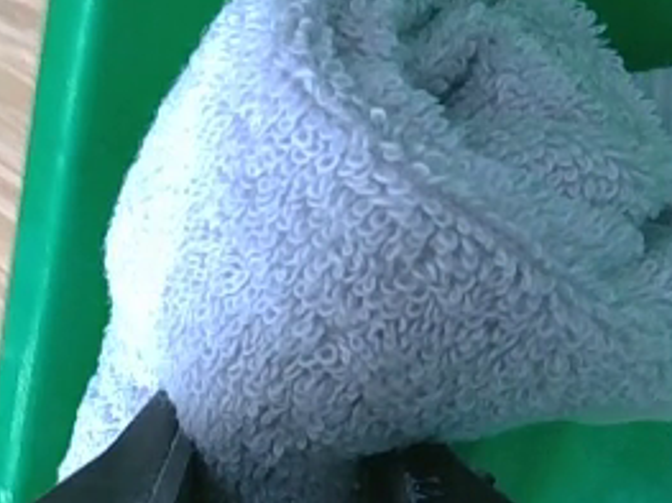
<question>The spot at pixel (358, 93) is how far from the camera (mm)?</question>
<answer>From the viewpoint of this photo, the spot at pixel (358, 93) is 105 millimeters away.</answer>
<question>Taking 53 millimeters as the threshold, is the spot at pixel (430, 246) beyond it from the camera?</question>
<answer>Yes</answer>
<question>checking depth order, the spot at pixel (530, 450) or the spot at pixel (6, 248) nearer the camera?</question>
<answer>Of the spot at pixel (530, 450) and the spot at pixel (6, 248), the shallower in depth is the spot at pixel (530, 450).</answer>
